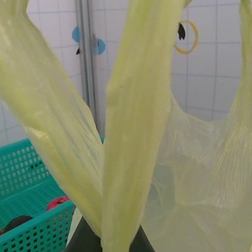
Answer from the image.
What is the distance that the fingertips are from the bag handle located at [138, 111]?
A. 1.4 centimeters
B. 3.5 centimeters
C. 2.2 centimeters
B.
